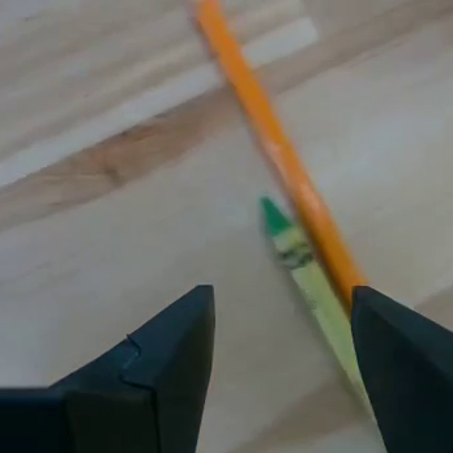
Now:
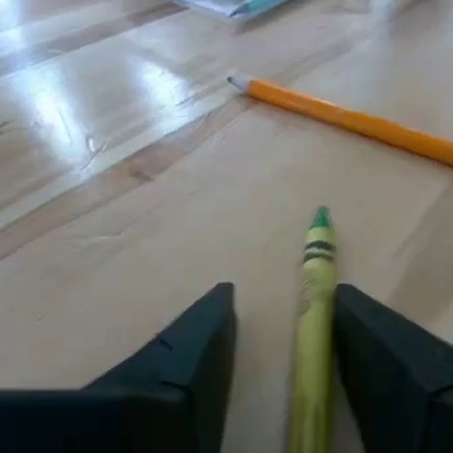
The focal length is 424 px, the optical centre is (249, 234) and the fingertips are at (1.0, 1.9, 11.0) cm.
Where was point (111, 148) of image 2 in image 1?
[87, 120]
